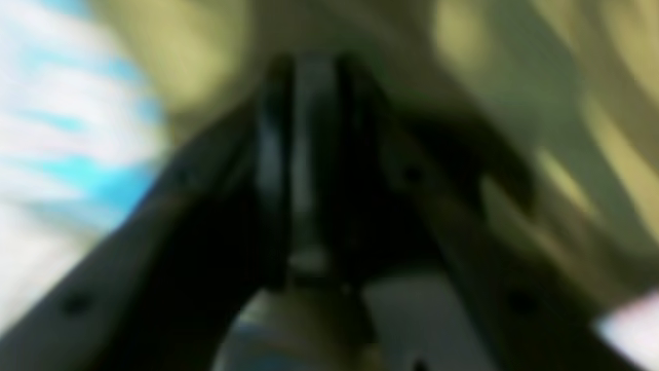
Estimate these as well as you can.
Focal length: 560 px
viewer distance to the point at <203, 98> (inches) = 5.7
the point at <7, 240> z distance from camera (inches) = 6.5
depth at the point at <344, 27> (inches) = 5.4
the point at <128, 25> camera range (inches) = 5.7
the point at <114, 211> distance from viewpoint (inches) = 6.2
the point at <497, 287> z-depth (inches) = 2.7
